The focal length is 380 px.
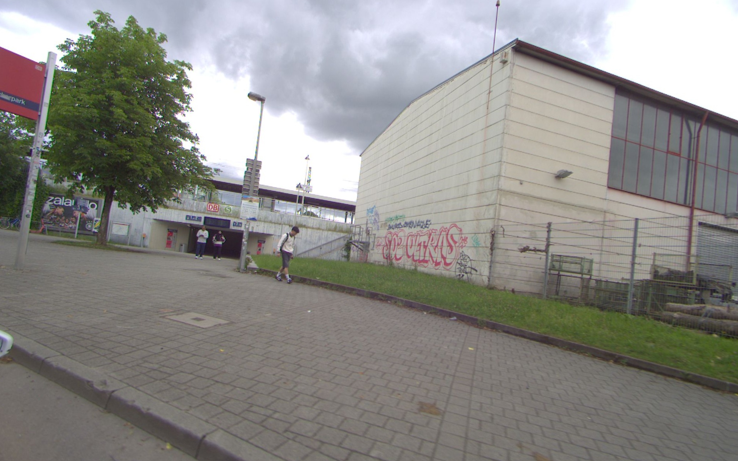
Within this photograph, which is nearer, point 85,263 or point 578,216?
point 85,263

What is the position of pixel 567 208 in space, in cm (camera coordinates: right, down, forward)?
(762, -79, 1464)

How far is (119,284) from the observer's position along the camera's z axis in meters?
7.06

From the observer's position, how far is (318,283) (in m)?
11.1

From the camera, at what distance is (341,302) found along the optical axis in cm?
824

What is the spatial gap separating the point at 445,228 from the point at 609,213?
21.4ft

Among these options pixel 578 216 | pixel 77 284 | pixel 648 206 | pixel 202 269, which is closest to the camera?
pixel 77 284

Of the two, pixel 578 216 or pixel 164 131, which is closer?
pixel 578 216

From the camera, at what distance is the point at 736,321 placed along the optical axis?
7.51 meters

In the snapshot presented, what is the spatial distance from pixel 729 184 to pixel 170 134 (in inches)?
1060

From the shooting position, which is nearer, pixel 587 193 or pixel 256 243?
pixel 587 193

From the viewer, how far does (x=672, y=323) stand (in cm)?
863

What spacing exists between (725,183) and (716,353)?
16.4m

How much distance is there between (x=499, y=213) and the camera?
539 inches

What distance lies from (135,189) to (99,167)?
1.69 m

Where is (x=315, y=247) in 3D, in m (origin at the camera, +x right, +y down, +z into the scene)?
(-5.06, 1.52, 36.26)

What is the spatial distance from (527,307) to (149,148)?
1926cm

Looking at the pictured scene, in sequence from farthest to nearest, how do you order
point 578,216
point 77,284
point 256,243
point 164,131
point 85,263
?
point 256,243
point 164,131
point 578,216
point 85,263
point 77,284

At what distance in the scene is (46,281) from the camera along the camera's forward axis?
253 inches

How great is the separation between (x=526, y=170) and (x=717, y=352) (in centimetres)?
910

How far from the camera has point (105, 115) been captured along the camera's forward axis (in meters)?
17.0

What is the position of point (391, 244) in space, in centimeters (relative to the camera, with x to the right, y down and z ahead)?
(133, 80, 2284)

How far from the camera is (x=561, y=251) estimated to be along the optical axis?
14.5 metres
